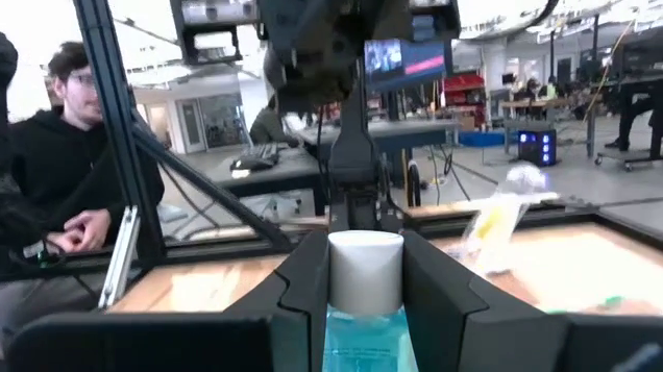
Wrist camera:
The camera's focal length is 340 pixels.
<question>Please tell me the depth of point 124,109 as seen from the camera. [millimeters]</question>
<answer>494 mm</answer>
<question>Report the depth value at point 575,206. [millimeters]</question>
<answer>551 mm</answer>
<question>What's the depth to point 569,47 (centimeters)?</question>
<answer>453.6 cm</answer>
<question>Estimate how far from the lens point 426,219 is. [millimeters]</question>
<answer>585 mm</answer>
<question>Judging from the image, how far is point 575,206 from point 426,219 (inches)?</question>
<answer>9.5 in</answer>
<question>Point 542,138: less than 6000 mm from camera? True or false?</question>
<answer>True</answer>
